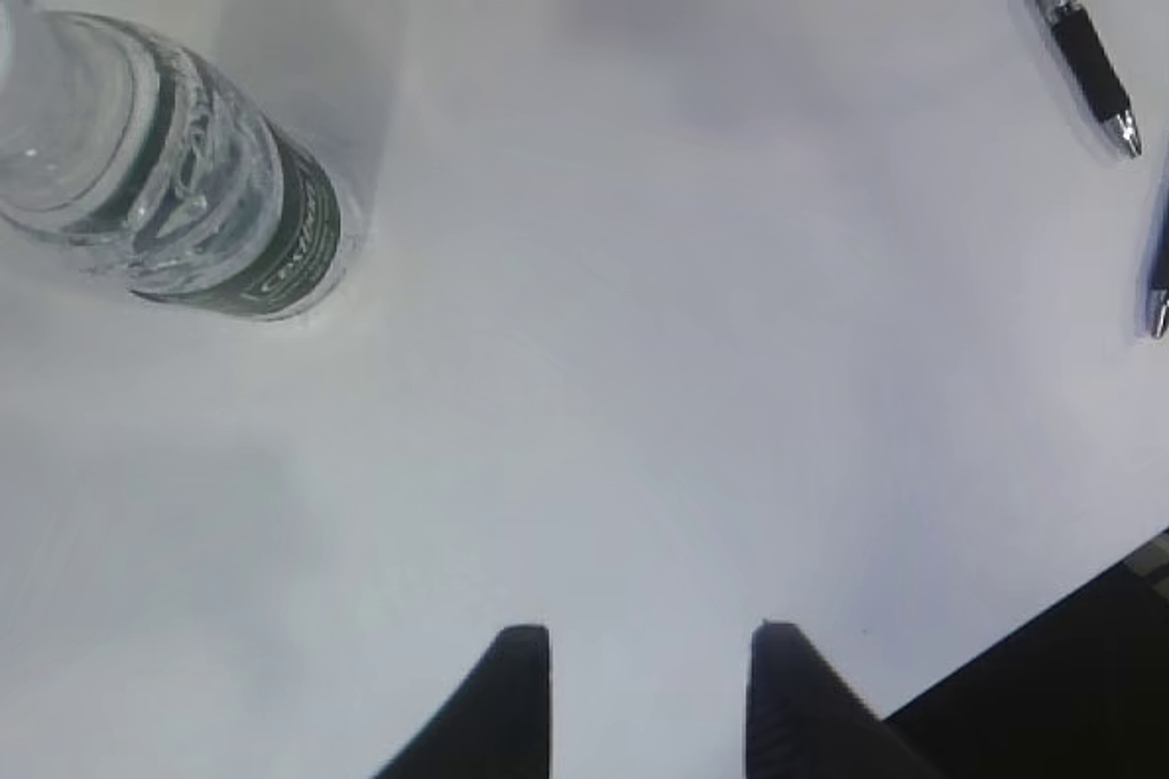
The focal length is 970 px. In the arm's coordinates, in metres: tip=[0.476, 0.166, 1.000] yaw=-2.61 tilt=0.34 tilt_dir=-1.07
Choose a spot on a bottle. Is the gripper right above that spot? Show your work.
Bottle: pixel (142, 168)
Going straight down, the gripper lands at: (635, 508)
Error right in the image ≈ -0.108 m
Error up in the image ≈ 0.087 m
Image right, in the arm's axes = (cos(yaw), sin(yaw)) = (cos(-2.61), sin(-2.61)) = (-0.862, -0.507)
Image up, in the arm's axes = (-sin(yaw), cos(yaw)) = (0.507, -0.862)
Move = error right × image right + error up × image up = -0.108 × (-0.862, -0.507) + 0.087 × (0.507, -0.862) = (0.137, -0.020) m
Goal = tip + move = (0.476, 0.166) + (0.137, -0.020) = (0.613, 0.146) m
Distance to move = √(0.137² + (-0.020)²) = 0.138 m
Lined up (within 0.02 m)? 0.138 ≥ 0.02, so no
